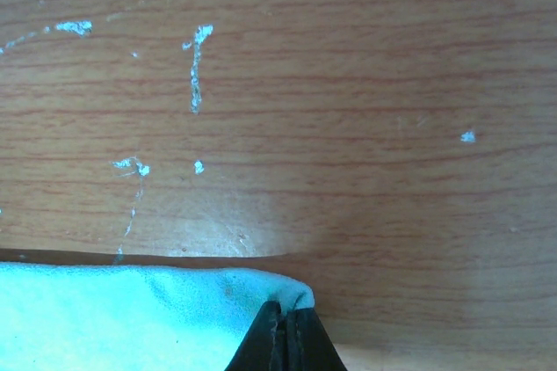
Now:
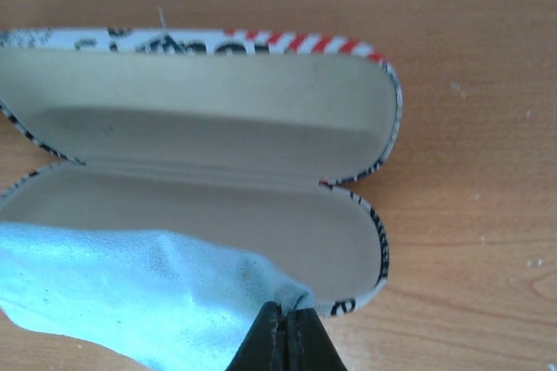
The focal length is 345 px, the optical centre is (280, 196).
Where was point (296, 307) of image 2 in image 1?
on the gripper
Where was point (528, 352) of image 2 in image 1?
out of view
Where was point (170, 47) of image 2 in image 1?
moved
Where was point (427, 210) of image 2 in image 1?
out of view
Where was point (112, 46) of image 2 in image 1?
moved
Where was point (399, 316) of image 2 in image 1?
out of view
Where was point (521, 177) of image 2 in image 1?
out of view
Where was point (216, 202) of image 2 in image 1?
out of view
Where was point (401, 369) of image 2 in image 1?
out of view
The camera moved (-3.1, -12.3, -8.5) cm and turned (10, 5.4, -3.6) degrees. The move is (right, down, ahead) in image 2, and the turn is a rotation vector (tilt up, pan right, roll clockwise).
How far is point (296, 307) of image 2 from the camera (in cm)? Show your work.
Match in image 1: it moves with the camera, so can't triangulate
Depth by eye ≈ 8.6 cm
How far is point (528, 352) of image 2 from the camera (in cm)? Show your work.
Match in image 1: out of view, so can't triangulate
Depth by eye ≈ 15.2 cm
